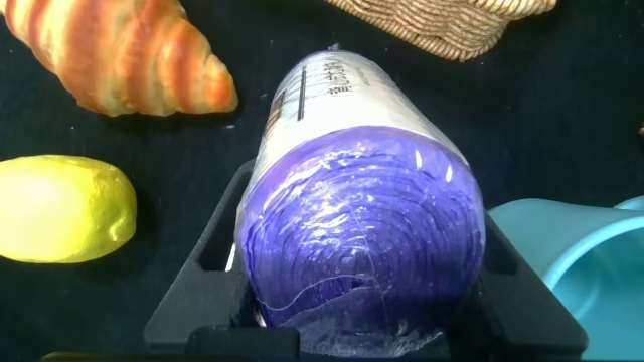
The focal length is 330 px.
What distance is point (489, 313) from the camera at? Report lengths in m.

The camera is 0.069 m from point (489, 313).

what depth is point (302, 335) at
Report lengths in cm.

About 7.5 cm from the camera.

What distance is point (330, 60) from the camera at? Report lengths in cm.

About 14.2 cm.

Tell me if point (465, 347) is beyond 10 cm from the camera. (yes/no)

no

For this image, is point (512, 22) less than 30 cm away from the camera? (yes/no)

yes

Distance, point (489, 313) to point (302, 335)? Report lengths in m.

Estimated: 0.041 m.

